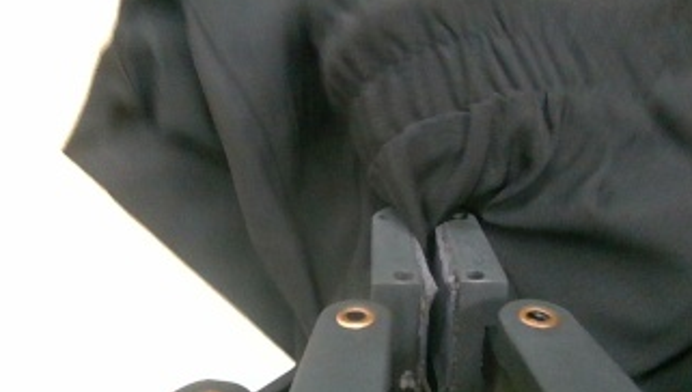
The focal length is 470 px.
Can you tell me whether the spot at (136,190) or the spot at (486,367) is closer to the camera? Answer in a sentence.

The spot at (486,367) is closer.

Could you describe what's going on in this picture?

A dark gripper with two jaws is at the bottom of the view, pinching a piece of black cloth. The cloth has a gathered, elastic-looking band and hangs in loose folds across most of the picture. Behind it, the background is bright and nearly white.

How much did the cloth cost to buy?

Can't tell from the photo.

How far does the camera sit from the black fabric seen at (565,117)? Answer in a sentence.

I'd estimate 13.1 centimetres.

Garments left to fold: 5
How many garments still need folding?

There are 5 garments left to fold.

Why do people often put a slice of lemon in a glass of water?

It gives the water a fresh, slightly tart flavor.

